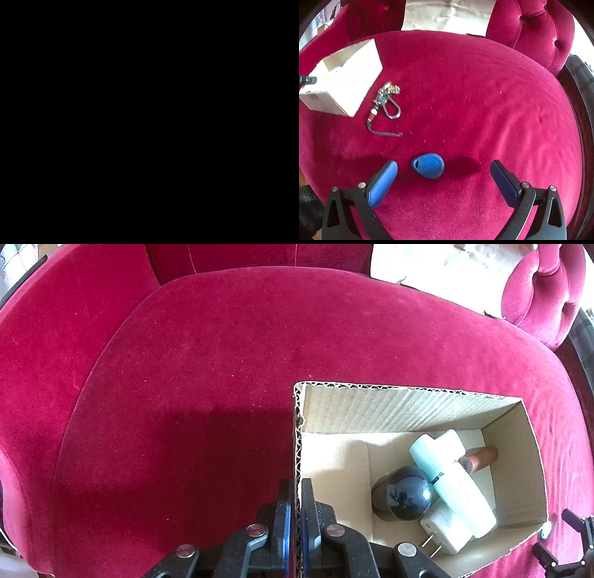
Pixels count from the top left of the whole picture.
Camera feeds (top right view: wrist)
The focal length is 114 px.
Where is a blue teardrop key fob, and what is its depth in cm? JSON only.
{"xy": [429, 165], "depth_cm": 11.8}
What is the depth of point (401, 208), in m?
0.101
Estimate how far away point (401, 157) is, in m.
0.123
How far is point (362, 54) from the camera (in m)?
0.107
